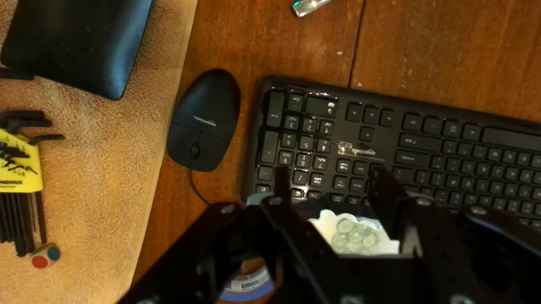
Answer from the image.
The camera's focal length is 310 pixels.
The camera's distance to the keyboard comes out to 35cm.
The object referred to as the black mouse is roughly 11cm long.
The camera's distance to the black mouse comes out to 30cm.
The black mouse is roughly 6cm across.
